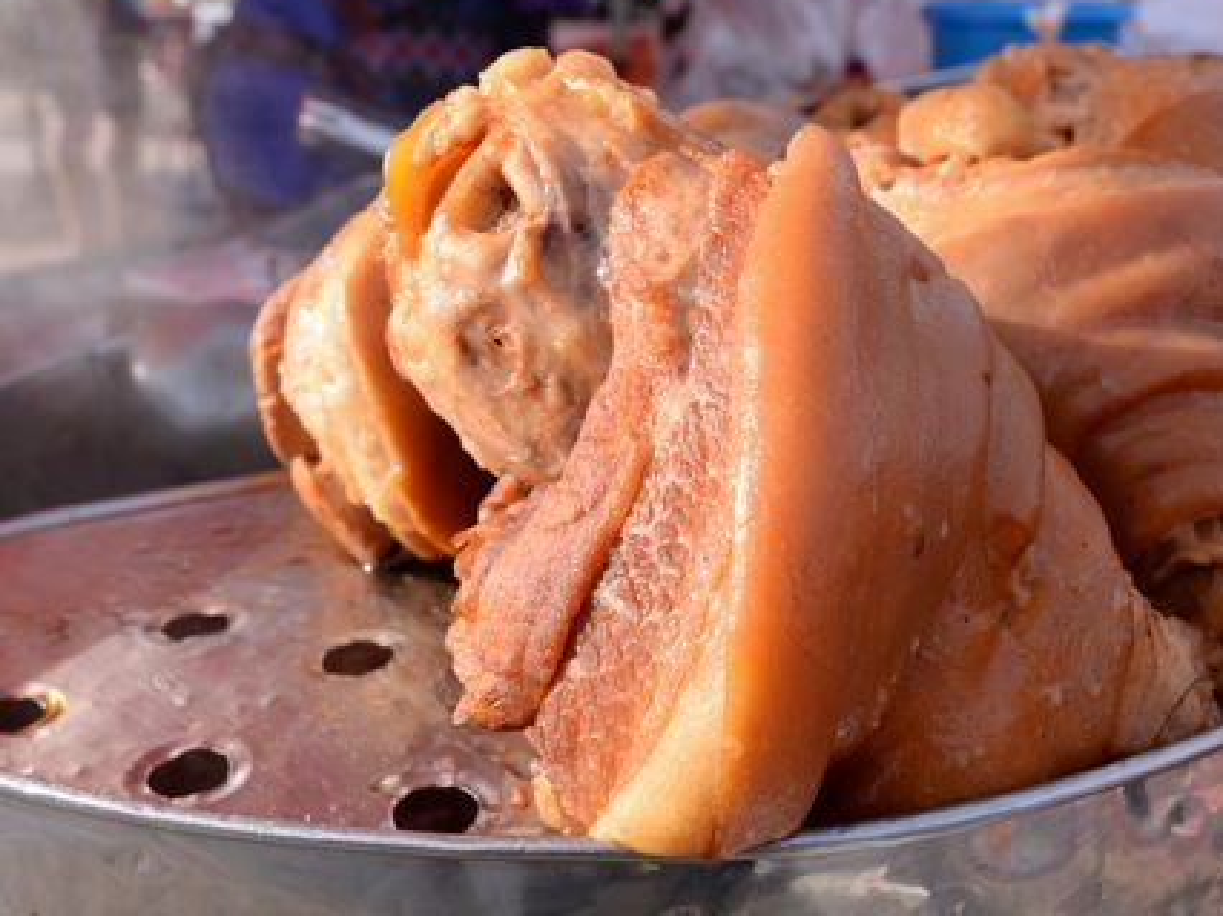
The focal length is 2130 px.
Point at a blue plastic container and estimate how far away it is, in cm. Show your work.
Position in the image: (1011, 27)
Endpoints: (931, 33), (1132, 15)
Apparent size = √((1132 − 931)² + (33 − 15)²) = 202 px
True size ≈ 18.0 cm
Distance from the camera = focal length × true size / apparent size = 2130 × 18.0 / 202 = 189.8 cm
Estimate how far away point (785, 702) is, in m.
0.920
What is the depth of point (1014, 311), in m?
1.027
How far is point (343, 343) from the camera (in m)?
1.067
